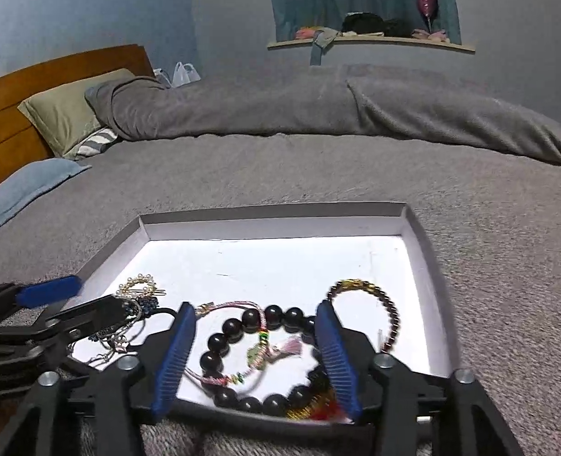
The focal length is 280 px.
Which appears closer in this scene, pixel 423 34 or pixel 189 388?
pixel 189 388

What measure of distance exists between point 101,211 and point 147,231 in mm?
197

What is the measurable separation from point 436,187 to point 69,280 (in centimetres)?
42.9

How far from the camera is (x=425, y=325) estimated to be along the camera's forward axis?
162mm

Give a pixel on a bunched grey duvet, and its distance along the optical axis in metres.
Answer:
(348,110), 0.587 metres

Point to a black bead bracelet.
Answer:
(217, 345)

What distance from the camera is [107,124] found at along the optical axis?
0.972 metres

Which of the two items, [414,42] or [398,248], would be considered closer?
[398,248]

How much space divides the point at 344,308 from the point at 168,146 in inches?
28.84

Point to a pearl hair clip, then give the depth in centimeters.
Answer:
[140,283], 24.5 centimeters

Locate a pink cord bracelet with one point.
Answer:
[257,352]

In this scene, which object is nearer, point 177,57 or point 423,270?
point 423,270

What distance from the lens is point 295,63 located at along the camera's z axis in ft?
6.363

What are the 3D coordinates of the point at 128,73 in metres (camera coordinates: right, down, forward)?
(-0.855, -0.915, 1.271)

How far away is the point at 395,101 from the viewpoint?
538mm

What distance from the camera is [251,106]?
700 millimetres

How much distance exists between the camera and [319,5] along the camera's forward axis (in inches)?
76.41

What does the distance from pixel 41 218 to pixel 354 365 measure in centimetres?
67.4

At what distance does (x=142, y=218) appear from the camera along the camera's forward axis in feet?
0.990

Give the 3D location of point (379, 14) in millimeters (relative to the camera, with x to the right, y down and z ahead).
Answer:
(947, -1920, 1872)

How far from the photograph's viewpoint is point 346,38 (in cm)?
171.5
